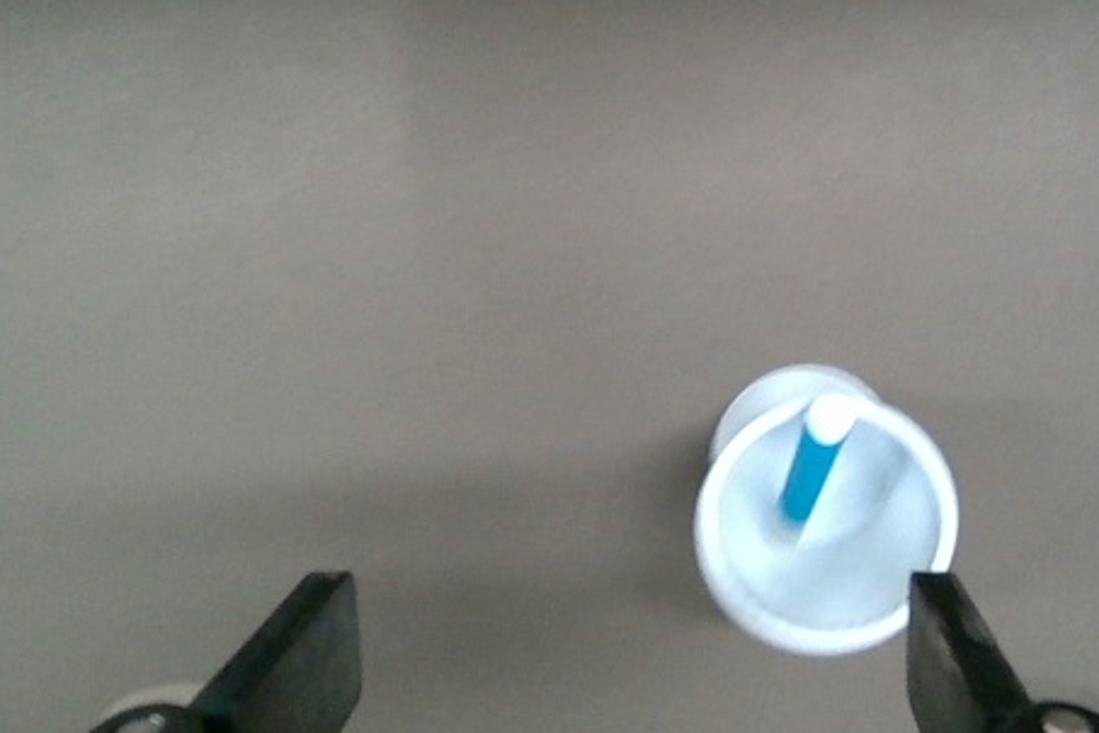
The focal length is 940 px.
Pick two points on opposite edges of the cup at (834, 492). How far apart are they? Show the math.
True size ≈ 9.4 cm
Endpoints: (738, 623), (896, 408)
Size in pixels = sqrt((896 - 738)^2 + (623 - 408)^2) = 267 px
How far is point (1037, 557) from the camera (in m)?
0.422
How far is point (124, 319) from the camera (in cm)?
42.2
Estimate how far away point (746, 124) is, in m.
0.417
